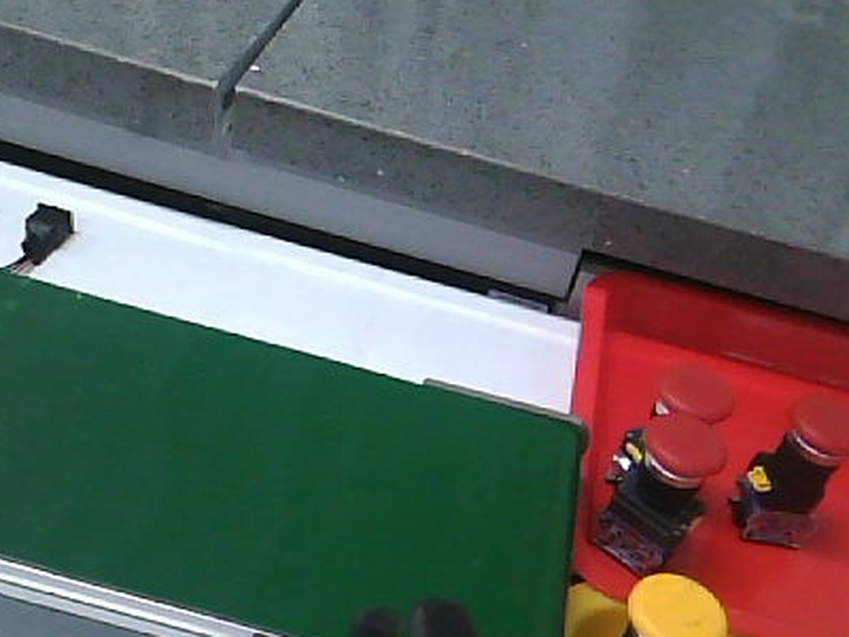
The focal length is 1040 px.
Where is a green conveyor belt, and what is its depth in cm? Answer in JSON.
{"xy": [189, 466], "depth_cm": 41.5}
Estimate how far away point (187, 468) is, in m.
0.414
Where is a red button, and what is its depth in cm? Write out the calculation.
Position in the image: (695, 391)
Edges: (659, 384), (733, 401)
Apparent span = √((733 - 659)² + (401 - 384)²) = 76 px
Real span ≈ 3.5 cm
Depth = focal length × real span / apparent span = 1040 × 3.5 / 76 = 47.9 cm
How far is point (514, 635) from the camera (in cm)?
38.6
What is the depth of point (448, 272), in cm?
65.4
